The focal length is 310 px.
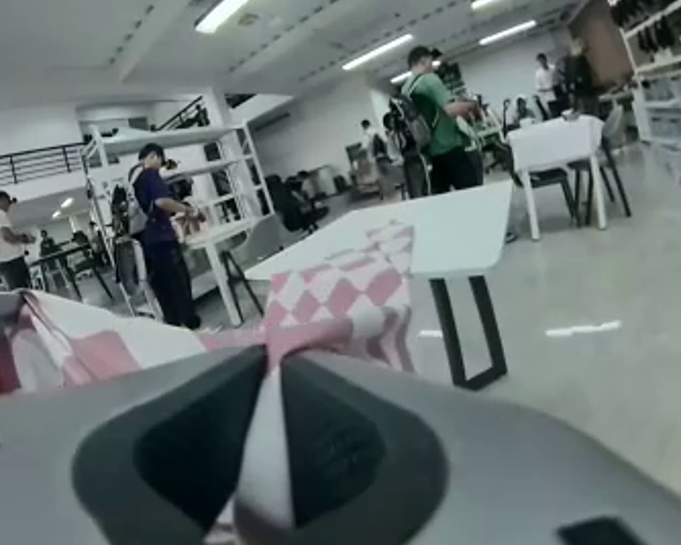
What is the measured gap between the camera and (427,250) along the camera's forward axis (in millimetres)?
719

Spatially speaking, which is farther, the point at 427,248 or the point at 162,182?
the point at 162,182

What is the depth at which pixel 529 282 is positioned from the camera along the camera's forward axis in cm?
188.0

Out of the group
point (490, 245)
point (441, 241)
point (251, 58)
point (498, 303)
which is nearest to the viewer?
point (490, 245)

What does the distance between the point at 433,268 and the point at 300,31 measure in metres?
4.061

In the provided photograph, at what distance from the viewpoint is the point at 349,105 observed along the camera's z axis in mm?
4651

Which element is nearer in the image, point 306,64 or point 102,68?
point 102,68

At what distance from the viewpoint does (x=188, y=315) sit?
2245 millimetres

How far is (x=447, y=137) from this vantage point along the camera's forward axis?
2.086 metres

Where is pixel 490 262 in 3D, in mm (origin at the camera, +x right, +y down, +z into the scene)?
(272, -10, 555)

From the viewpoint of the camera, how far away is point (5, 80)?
1.508 m

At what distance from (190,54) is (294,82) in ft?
6.510

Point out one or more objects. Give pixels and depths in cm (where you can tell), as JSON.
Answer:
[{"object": "tablecloth", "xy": [255, 458]}, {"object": "table", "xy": [445, 225], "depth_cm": 82.4}]

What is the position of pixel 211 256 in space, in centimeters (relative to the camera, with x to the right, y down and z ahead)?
(-96.8, -9.6, 219.1)

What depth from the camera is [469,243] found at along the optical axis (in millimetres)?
663

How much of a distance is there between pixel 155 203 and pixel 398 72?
4.767m

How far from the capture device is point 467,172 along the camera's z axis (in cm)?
223.9

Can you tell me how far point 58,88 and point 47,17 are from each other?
1.070m
